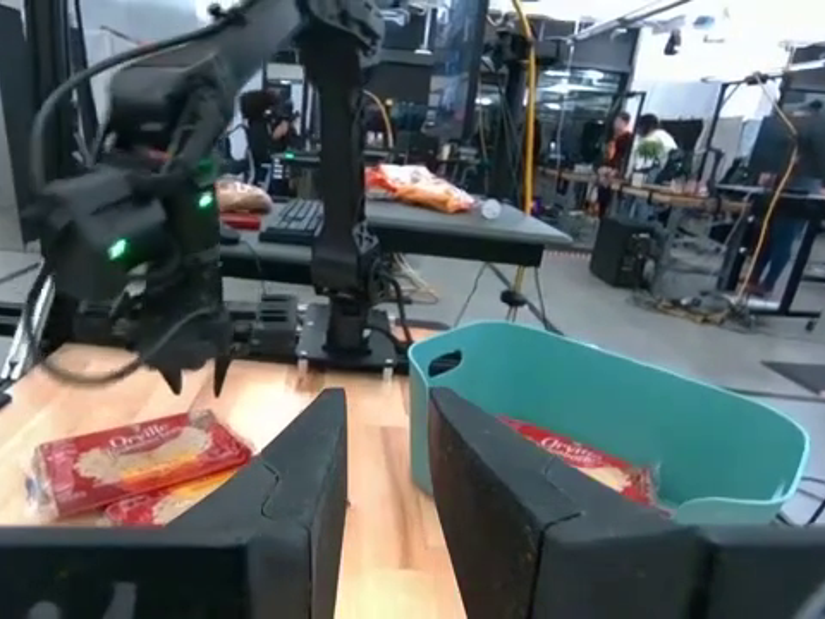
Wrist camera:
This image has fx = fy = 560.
the teal basket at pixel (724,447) forward offset from the fingertips along the tool axis: 0.27 m
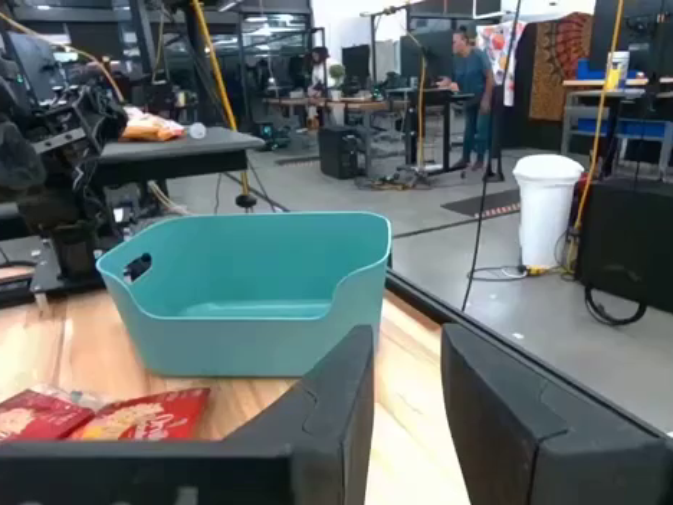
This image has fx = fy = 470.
the red popcorn bag at pixel (151,417) forward offset from the fingertips along the tool axis: 0.22 m
